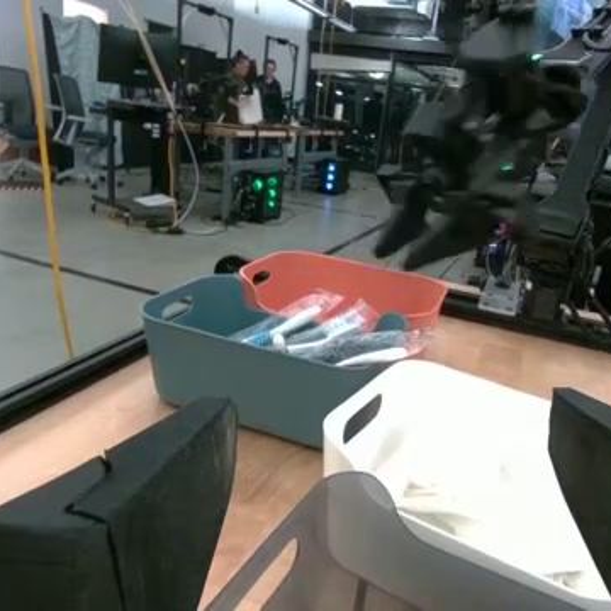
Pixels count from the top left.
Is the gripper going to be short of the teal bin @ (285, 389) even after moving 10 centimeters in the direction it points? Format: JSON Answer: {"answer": true}
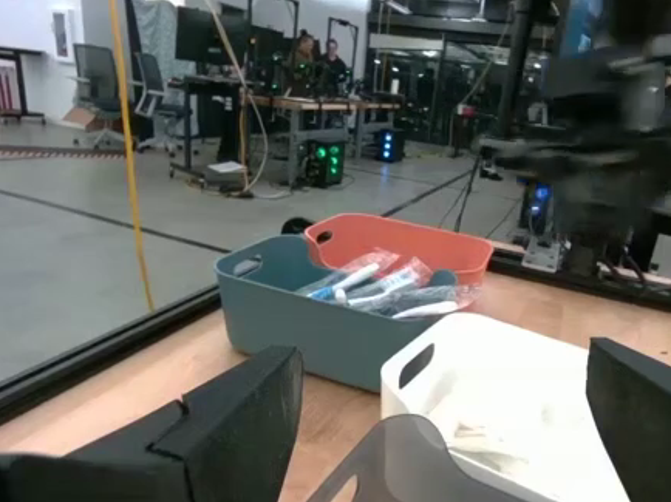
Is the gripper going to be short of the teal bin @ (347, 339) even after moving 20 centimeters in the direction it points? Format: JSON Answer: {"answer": true}
